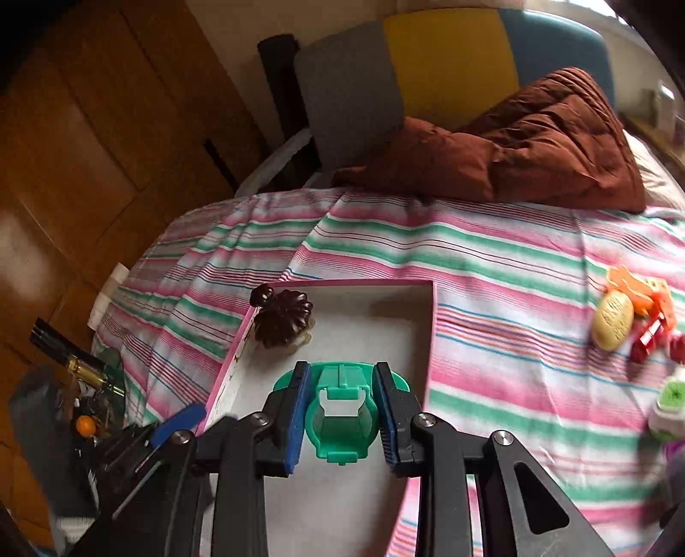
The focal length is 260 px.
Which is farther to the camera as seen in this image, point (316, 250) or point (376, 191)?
point (376, 191)

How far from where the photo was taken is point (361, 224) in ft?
1.11

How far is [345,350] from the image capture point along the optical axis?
235 mm

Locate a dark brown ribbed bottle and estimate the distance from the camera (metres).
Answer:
[284, 321], 0.234 metres

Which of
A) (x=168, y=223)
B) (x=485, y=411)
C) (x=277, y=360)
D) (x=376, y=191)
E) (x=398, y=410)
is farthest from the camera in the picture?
(x=168, y=223)

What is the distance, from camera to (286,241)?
0.38 metres

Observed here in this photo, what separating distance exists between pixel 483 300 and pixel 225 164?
4.144 feet

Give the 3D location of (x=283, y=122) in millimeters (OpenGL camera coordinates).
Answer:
(-245, 763, -931)

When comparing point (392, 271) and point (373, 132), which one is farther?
point (373, 132)

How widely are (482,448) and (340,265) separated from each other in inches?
10.25

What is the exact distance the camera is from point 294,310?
239mm

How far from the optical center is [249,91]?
1.01m

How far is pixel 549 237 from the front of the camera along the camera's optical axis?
0.751 ft

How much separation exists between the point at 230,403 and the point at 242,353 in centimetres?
5.4

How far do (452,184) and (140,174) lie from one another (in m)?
1.06

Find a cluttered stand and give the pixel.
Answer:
[81,406]

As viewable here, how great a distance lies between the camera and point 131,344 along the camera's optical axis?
15.75 inches

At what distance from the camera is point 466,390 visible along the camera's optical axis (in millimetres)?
179

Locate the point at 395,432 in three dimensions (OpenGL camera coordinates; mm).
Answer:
(17, -41, -73)
